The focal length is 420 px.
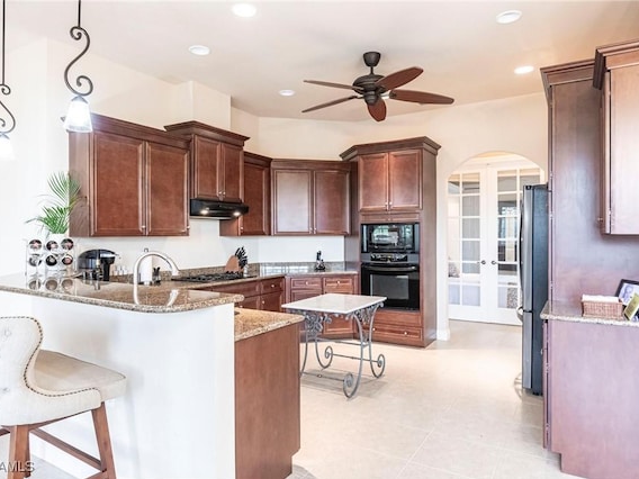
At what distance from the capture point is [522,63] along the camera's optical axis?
13.6 feet

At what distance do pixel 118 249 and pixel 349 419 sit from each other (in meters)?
2.63

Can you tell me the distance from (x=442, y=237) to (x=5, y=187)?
15.8 ft

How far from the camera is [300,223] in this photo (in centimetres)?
567

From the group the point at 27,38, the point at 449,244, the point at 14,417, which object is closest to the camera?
the point at 14,417

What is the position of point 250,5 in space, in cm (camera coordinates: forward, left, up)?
(303, 50, 168)

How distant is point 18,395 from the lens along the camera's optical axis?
1.60 m

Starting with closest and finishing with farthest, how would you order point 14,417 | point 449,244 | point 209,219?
point 14,417
point 209,219
point 449,244

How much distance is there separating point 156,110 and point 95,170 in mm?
1275

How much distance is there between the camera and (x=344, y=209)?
577 cm

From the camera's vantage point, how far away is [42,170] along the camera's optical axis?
11.7 feet

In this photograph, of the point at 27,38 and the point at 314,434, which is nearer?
the point at 314,434

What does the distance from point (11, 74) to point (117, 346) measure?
3204 mm

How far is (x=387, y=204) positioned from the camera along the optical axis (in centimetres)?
529

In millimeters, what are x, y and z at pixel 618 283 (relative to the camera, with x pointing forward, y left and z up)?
(2846, -1995, -297)

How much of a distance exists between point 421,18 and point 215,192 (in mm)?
2620

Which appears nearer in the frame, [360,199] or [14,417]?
[14,417]

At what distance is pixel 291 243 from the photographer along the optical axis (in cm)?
599

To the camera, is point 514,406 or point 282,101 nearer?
point 514,406

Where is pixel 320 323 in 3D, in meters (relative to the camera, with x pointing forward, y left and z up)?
(3.75, 0.00, -0.74)

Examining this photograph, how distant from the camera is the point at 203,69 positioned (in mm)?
4254

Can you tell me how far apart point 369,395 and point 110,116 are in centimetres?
352

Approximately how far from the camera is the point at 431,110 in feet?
18.6
